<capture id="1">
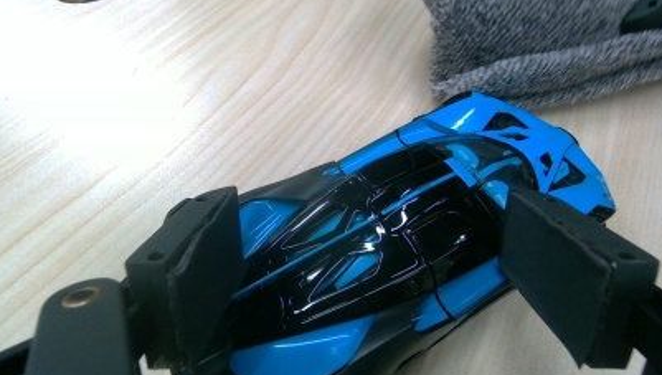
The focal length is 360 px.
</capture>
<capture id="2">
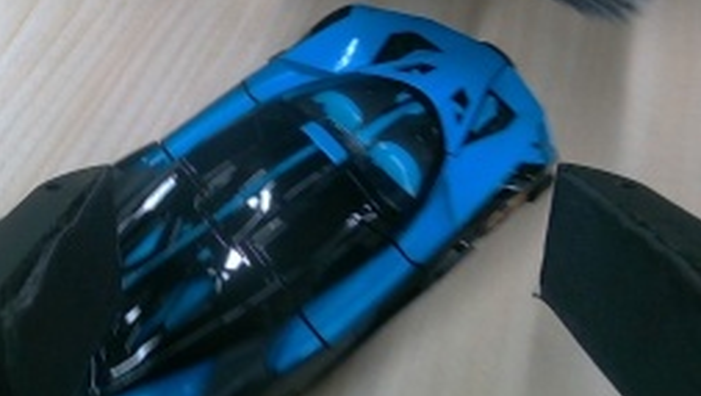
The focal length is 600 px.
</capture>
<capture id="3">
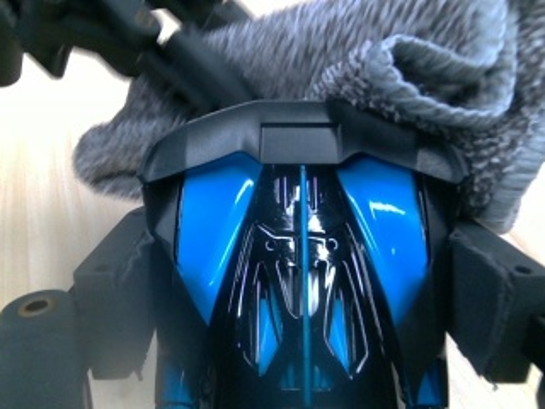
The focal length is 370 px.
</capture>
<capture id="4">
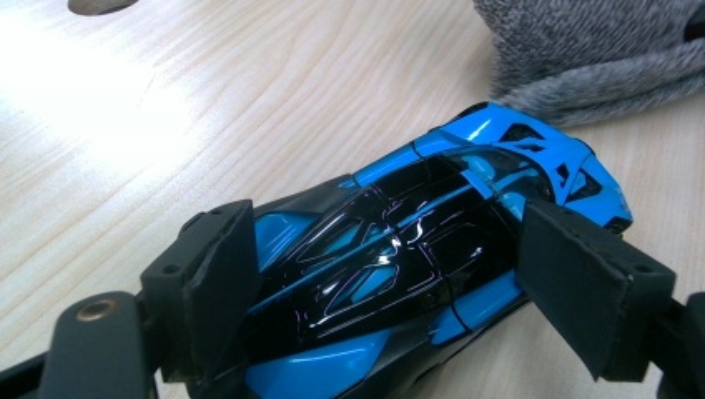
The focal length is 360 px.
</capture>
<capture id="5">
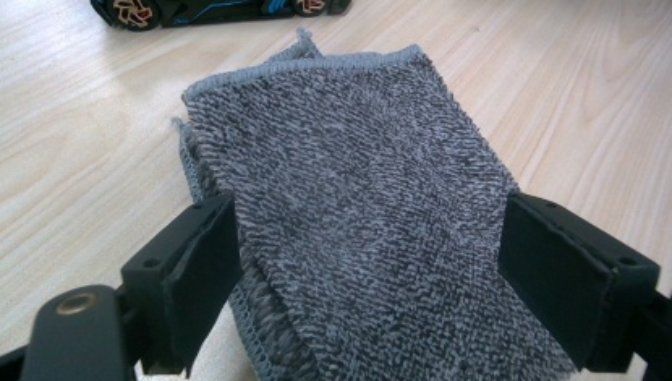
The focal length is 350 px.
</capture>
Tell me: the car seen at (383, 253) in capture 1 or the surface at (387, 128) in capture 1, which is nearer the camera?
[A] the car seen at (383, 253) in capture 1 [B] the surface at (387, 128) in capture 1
A
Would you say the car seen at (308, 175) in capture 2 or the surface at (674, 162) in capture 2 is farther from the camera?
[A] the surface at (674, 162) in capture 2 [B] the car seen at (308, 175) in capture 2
A
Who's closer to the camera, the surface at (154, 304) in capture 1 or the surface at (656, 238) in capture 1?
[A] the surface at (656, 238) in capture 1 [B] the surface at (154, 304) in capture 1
B
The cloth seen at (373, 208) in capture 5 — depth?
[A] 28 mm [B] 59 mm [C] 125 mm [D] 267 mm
C
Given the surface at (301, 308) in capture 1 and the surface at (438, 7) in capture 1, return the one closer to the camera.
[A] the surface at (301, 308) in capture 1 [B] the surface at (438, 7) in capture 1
A
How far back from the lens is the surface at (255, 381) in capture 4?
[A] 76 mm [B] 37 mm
A
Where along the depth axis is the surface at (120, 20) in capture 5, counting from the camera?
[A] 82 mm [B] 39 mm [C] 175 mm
C
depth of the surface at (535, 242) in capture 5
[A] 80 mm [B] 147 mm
A
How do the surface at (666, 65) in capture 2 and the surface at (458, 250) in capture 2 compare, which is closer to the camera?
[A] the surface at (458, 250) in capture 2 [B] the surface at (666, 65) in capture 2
A
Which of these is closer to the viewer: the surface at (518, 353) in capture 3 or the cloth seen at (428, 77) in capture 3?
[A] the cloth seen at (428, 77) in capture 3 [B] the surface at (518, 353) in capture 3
B
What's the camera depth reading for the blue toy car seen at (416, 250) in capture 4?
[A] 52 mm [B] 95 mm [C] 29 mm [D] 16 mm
B
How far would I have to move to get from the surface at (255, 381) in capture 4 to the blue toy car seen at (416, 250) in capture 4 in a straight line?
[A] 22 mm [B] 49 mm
B
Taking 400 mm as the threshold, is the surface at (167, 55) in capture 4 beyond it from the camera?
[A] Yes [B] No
B
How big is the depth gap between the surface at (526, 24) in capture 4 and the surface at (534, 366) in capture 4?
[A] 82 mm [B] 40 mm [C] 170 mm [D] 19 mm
B
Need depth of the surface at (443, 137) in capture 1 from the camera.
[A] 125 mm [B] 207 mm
A
